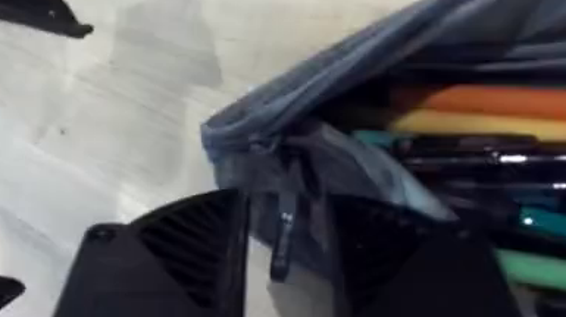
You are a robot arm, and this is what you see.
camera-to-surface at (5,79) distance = 38 cm
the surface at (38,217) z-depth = 34 cm
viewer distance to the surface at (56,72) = 35 cm
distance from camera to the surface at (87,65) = 34 cm
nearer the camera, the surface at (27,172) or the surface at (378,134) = the surface at (378,134)
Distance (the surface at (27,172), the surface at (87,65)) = 8 cm
